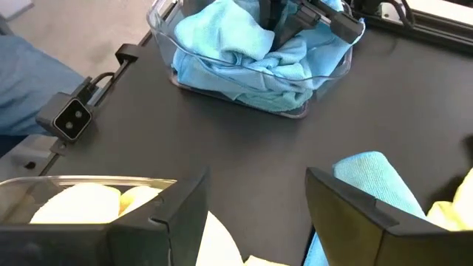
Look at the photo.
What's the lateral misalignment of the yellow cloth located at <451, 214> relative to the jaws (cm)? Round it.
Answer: 26 cm to the right
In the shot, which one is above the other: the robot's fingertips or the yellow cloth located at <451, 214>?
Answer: the robot's fingertips
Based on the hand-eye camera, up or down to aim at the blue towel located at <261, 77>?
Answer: up
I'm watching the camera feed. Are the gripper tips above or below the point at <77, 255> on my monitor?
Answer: above
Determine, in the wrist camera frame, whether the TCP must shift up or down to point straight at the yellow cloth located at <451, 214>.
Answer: down
